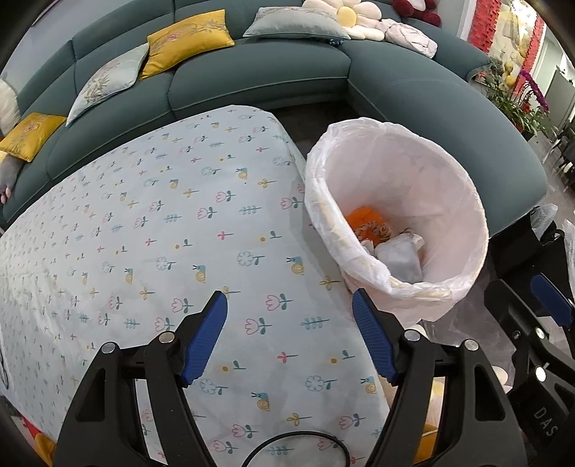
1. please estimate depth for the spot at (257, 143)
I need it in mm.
295 millimetres
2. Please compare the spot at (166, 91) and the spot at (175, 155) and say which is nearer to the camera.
the spot at (175, 155)
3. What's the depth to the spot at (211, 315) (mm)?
93 millimetres
